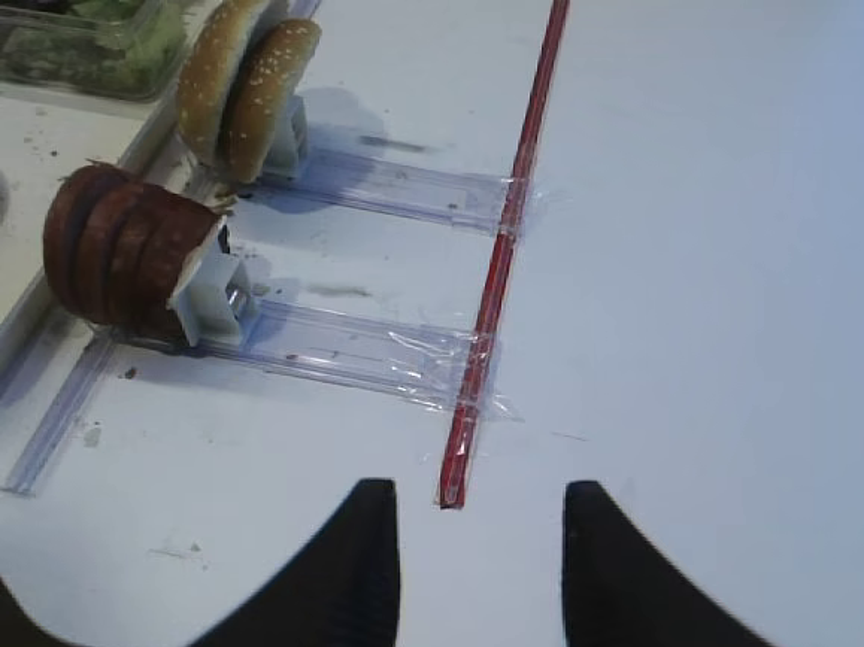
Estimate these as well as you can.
**What distance lies between the red strip located at column 466, row 418 and the tips of the gripper in centimetres?**
20.2

